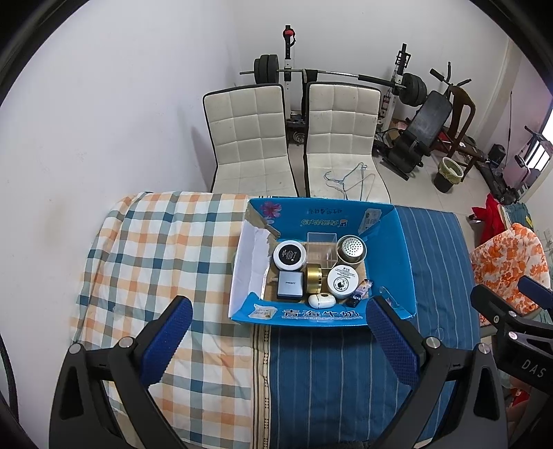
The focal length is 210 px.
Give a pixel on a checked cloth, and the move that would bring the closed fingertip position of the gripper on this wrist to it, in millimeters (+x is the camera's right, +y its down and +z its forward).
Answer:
(156,249), offset (-347, 6, 399)

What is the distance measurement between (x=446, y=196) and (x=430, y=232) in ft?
5.094

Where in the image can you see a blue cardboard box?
[397,242]

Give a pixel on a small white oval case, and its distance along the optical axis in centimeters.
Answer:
(321,301), 41.4 centimeters

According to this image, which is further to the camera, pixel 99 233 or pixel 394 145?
pixel 394 145

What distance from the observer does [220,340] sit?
1.363 ft

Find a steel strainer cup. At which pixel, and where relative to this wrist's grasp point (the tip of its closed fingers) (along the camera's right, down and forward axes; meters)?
(351, 248), offset (0.160, -0.005, 0.314)

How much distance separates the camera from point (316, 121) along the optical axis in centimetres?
99.4

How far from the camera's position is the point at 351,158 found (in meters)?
1.123

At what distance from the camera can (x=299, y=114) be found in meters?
1.961

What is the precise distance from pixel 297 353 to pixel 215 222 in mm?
396

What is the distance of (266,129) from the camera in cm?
101.7

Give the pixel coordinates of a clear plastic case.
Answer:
(321,246)

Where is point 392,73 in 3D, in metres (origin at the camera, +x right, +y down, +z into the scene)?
(1.159, -1.642, 1.442)

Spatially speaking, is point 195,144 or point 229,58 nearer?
point 195,144

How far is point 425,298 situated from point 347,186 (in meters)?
0.714

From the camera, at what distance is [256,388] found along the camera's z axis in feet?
1.183

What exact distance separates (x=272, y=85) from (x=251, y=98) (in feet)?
0.410

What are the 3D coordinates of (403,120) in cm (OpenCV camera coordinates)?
(142.7, -130.3, 183.8)

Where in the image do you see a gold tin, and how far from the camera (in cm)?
(314, 279), 41.7 cm

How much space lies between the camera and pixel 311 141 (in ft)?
3.576

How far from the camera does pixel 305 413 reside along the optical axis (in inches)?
12.84

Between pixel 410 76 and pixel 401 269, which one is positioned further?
pixel 410 76
